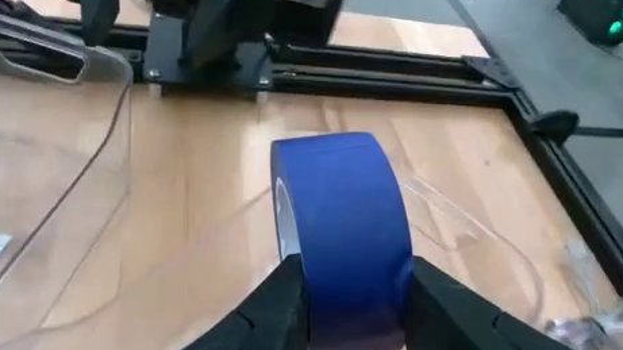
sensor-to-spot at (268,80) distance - 452 millimetres
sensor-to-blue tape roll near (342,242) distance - 100 millimetres
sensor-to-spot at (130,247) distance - 325 millimetres
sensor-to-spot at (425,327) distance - 82 millimetres
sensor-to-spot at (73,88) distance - 425 millimetres
